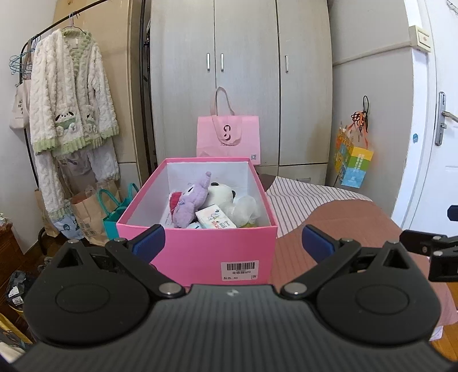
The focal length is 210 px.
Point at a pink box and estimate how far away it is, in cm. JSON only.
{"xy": [201, 256], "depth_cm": 25.4}
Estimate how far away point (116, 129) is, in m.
1.08
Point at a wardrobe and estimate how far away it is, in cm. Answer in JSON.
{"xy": [268, 51], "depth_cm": 100.9}
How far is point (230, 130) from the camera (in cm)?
105.5
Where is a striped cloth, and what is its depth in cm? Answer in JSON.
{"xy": [293, 199], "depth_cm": 54.4}
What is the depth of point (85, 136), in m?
0.89
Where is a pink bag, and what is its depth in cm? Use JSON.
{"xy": [229, 136], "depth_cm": 105.2}
